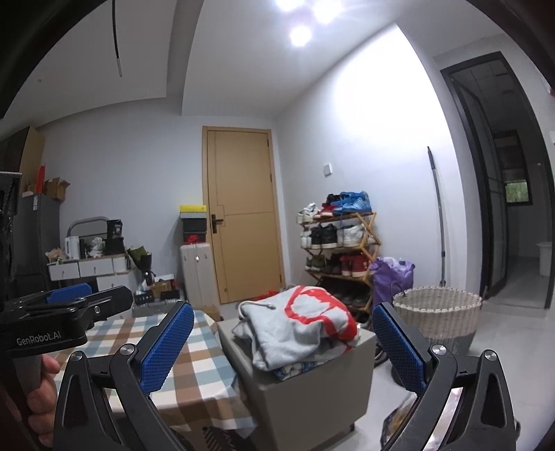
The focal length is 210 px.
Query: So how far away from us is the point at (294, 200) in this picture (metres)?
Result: 2.398 metres
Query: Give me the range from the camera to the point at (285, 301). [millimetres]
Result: 580 millimetres
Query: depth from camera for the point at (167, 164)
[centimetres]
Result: 199.1 centimetres
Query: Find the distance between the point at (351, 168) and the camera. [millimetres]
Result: 1572 millimetres
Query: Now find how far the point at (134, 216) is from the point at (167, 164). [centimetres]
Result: 65.8 centimetres
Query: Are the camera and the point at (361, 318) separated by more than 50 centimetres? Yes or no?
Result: yes
